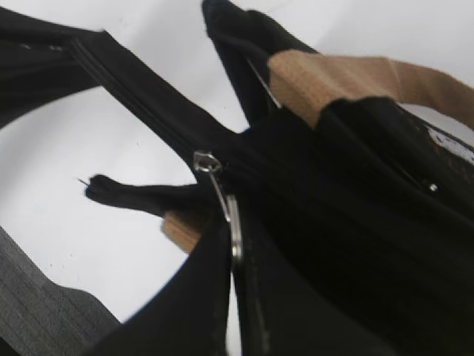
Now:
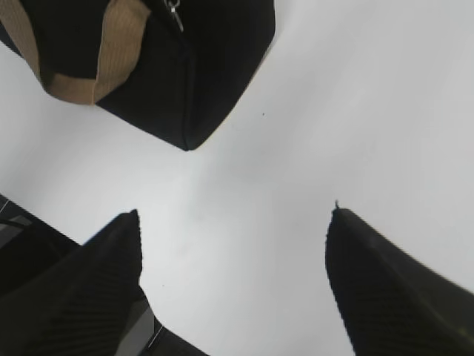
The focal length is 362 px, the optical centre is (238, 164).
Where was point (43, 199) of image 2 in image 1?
out of view
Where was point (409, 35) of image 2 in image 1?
out of view
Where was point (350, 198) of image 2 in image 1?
out of view
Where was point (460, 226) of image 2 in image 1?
out of view
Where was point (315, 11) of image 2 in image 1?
out of view
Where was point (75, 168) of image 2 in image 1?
out of view
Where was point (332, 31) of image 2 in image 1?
out of view
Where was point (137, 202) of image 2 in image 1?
out of view
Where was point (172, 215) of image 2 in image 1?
out of view
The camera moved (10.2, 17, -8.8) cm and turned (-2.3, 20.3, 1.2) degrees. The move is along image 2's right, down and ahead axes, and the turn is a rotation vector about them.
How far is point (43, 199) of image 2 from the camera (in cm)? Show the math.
Same point in image 1: out of view, so can't triangulate
Depth ≈ 37.9 cm
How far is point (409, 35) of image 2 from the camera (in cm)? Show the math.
Same point in image 1: out of view, so can't triangulate
Depth ≈ 39.7 cm
